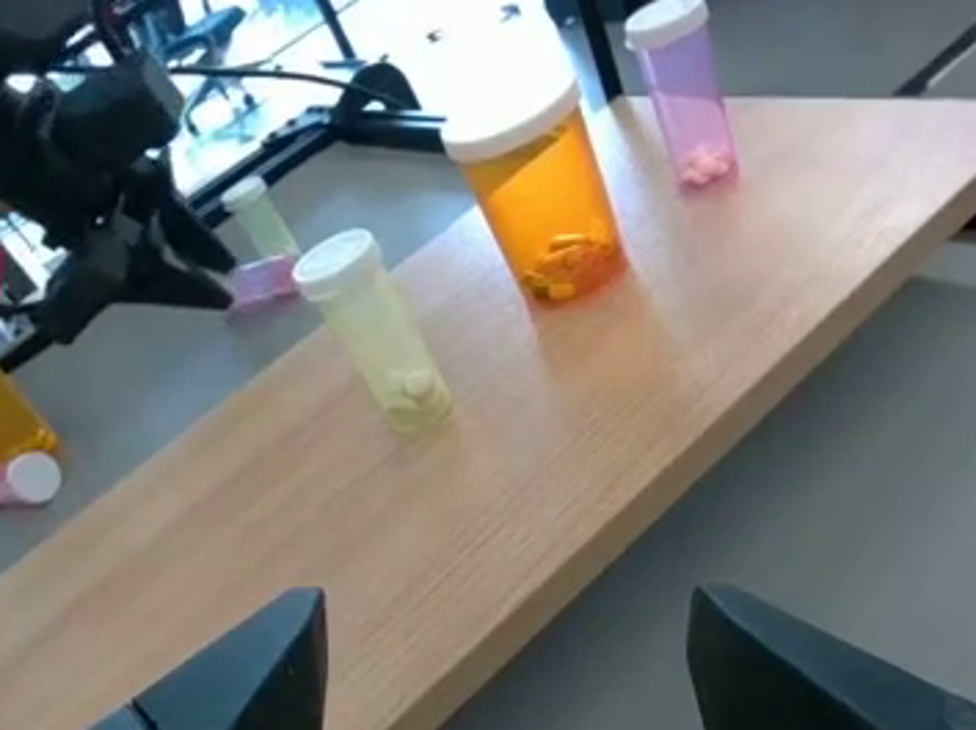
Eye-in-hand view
Prompt: Which direction, right or left, would a robot push the white cap @ (343, 257) to get it to the pink bottle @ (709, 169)?
Response: right

Prompt: After the gripper moves 20 inches in its pointing direction, are the fingertips short of the point level with the pink bottle? (Y/N)
Response: N

